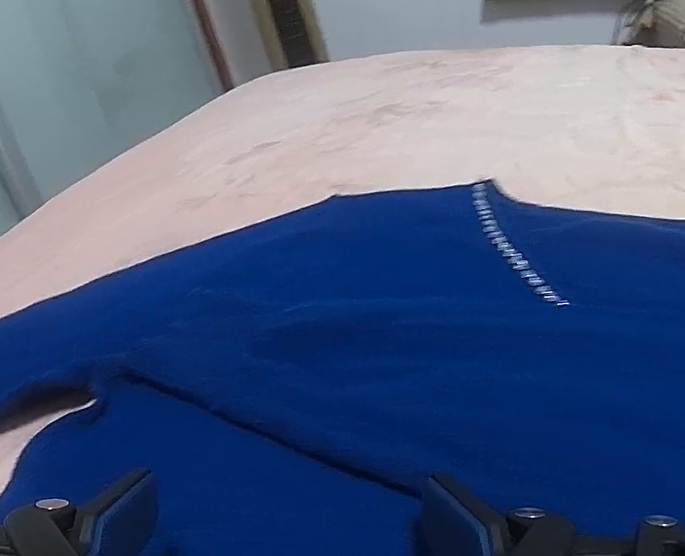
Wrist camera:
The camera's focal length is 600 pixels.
The point at (434, 137) is at a depth of 51 cm.
Along the camera's viewing axis, the point at (477, 353) is 23 cm out.
Of the two, the point at (416, 306) and the point at (329, 172), the one nearest the camera is the point at (416, 306).
Measured in 3D, the distance from the point at (434, 137) to the point at (519, 335) is 31 cm.
The distance from the camera to the point at (46, 164) comes out to 101 cm.
